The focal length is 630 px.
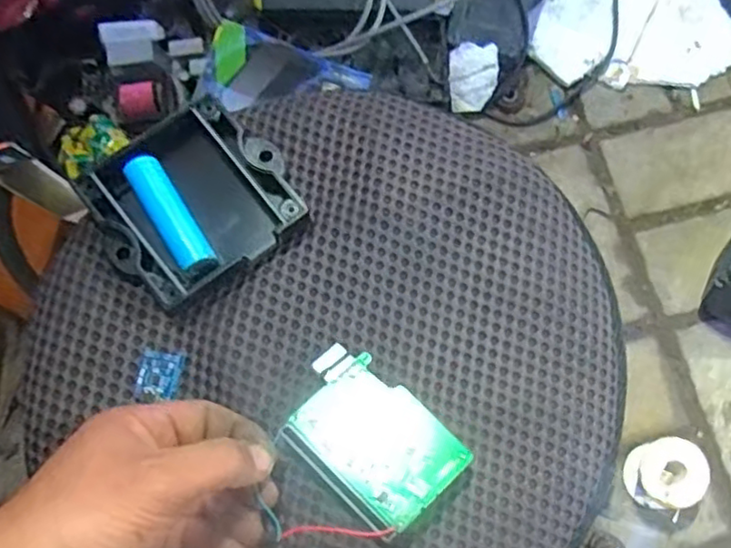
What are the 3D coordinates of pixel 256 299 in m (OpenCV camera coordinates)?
(-0.056, 0.016, 0.352)

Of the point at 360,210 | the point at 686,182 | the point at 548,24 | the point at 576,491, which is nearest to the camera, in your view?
the point at 576,491

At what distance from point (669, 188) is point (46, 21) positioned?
0.593 metres

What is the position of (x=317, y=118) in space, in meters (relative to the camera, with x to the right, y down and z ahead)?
(-0.024, -0.087, 0.384)

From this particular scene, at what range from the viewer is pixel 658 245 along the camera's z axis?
564 mm

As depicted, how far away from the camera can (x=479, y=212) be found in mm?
349

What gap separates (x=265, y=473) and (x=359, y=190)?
0.530 ft

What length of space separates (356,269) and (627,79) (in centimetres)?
42.5

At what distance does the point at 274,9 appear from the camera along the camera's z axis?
2.017ft

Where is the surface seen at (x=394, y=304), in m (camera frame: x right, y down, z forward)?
(0.017, 0.018, 0.346)

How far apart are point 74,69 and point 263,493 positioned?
511 mm

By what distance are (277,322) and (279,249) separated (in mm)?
40

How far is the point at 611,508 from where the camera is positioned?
1.597 feet

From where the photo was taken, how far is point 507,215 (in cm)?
34.7

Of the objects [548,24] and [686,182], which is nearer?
[686,182]

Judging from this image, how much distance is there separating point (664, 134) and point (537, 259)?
1.182 ft

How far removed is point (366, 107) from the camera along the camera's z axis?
379 mm

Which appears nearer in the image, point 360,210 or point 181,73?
point 360,210

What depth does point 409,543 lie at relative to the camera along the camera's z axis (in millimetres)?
297

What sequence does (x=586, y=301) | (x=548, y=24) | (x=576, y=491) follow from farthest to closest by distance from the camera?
(x=548, y=24) → (x=586, y=301) → (x=576, y=491)

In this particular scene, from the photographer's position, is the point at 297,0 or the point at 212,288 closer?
the point at 212,288

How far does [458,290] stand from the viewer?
0.343 metres

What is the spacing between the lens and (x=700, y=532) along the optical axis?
0.469 metres
